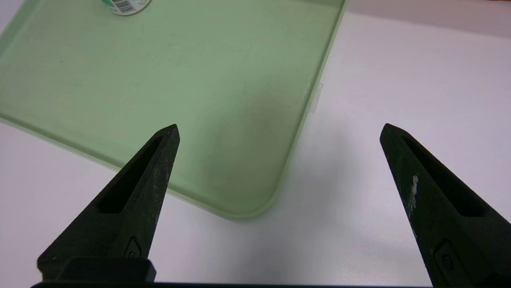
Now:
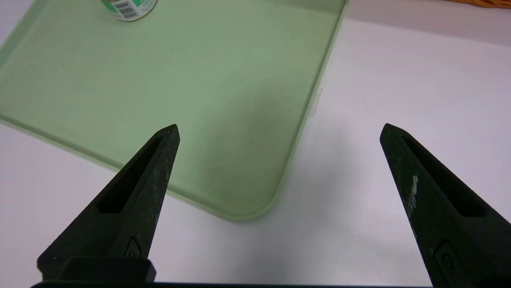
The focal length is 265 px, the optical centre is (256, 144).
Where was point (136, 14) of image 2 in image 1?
[132, 8]
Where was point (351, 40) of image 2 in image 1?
[352, 34]
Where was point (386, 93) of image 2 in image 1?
[388, 89]
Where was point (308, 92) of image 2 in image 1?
[309, 88]
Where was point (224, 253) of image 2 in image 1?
[223, 252]
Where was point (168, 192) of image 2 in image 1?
[168, 191]
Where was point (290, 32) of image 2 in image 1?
[290, 26]
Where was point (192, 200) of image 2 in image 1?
[191, 199]
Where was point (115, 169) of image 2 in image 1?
[114, 167]
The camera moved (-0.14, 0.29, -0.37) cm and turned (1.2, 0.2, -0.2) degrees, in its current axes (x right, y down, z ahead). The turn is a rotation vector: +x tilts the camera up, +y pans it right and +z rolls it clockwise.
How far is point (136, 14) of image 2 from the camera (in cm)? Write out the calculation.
Match in image 1: (132, 8)
Lens distortion: small
With the camera's turn undone = (132, 8) rotated by (-1.2, -0.2, 0.2) degrees = (133, 14)
Disparity in x = 133 - 136 = -3 px, too small to triangulate
Depth: about 30.5 cm
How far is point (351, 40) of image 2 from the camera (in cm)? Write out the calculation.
Match in image 1: (352, 34)
Lens distortion: small
With the camera's turn undone = (352, 34) rotated by (-1.2, -0.2, 0.2) degrees = (351, 41)
Disparity in y = 41 - 40 = 1 px, too small to triangulate
Depth: about 26.1 cm
